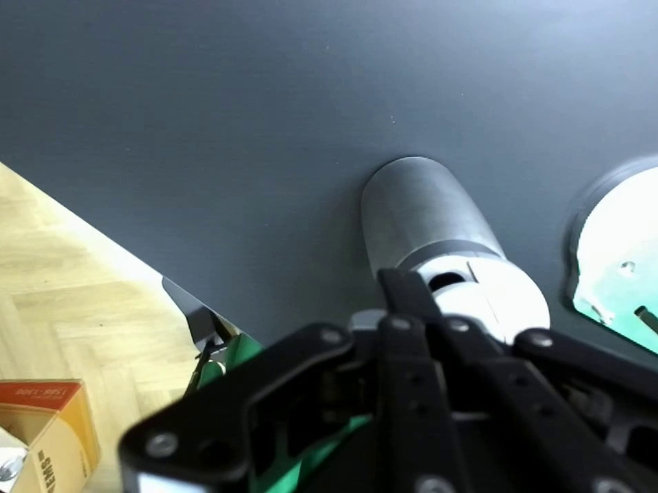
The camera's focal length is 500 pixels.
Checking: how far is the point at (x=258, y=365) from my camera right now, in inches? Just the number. 4.2
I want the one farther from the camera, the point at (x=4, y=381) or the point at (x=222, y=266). point at (x=4, y=381)
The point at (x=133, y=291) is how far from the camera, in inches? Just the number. 53.9
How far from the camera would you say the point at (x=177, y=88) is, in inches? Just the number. 17.8
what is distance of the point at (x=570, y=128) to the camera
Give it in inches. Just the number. 18.1
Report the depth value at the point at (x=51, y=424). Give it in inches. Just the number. 52.4
